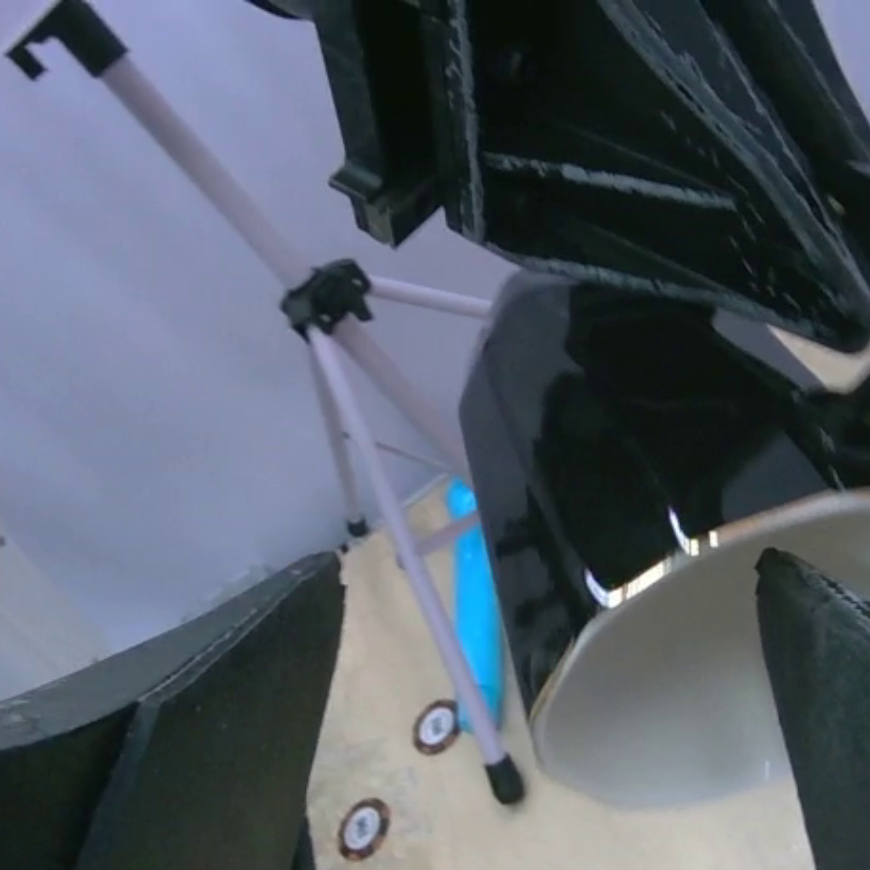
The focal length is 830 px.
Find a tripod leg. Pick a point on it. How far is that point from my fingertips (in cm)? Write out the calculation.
Where the fingertips would meet: pixel (543, 615), depth ≈ 14.8 cm
Tripod leg: pixel (495, 760), depth ≈ 48.8 cm
Ahead = object depth - fingertip depth = 48.8 - 14.8 = 34.0 cm
Right of the fingertips ≈ -3.3 cm
Down from the fingertips ≈ 14.6 cm
Straight-line distance = √(ahead² + right² + down²) = √(34.0² + (-3.3)² + 14.6²) = 37.1 cm
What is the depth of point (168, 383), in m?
0.691
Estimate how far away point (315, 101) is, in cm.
57.8
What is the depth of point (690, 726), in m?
0.150
